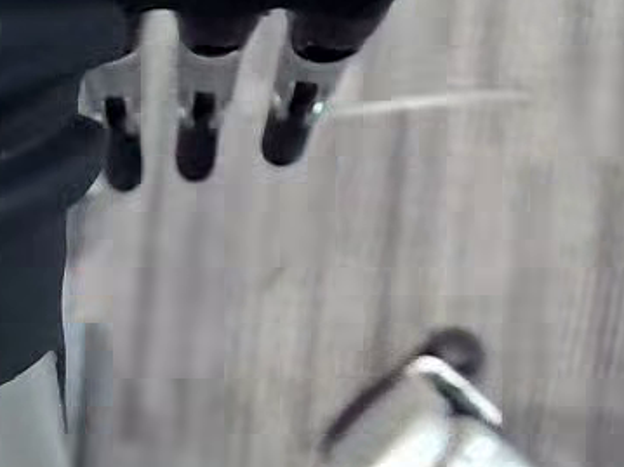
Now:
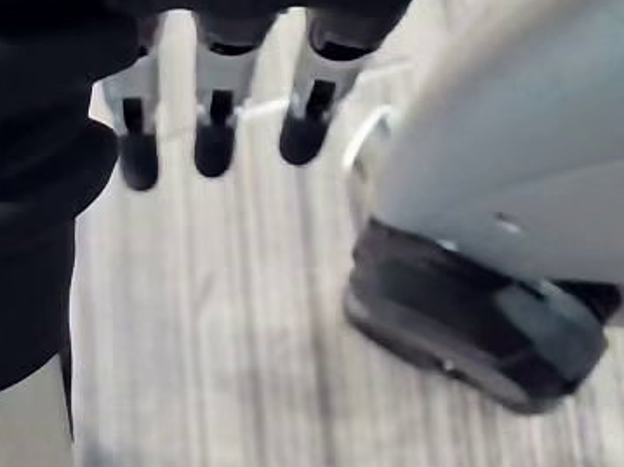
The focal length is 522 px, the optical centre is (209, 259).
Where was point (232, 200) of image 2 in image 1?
[317, 188]
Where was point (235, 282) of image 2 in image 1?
[306, 266]
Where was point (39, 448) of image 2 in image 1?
on the gripper
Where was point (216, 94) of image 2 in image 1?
on the gripper
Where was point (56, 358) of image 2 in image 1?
on the gripper
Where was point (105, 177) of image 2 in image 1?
on the gripper
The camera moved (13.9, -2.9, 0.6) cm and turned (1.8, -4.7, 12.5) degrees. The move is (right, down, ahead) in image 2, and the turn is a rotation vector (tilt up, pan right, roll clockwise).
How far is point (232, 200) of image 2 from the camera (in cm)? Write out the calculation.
Same point in image 1: (317, 188)
Lens distortion: small
With the camera's turn undone = (317, 188) rotated by (-1.8, 4.7, -12.5) degrees = (345, 177)
Parallax in x = 345 - 232 = 113 px
Pixels from centre = 345 - 209 = 136 px
Depth = (focal length * move right - pixels from centre * move ahead) / parallax = (522 * 13.9 - 136 * 0.6) / 113 = (7255.8 - 81.6) / 113 = 7174.2 / 113 = 63.5 cm
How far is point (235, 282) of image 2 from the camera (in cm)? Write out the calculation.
Same point in image 1: (306, 266)
Lens distortion: small
With the camera's turn undone = (306, 266) rotated by (-1.8, 4.7, -12.5) degrees = (352, 256)
Parallax in x = 352 - 235 = 117 px
Pixels from centre = 352 - 209 = 143 px
Depth = (focal length * move right - pixels from centre * move ahead) / parallax = (522 * 13.9 - 143 * 0.6) / 117 = (7255.8 - 85.8) / 117 = 7170 / 117 = 61.3 cm
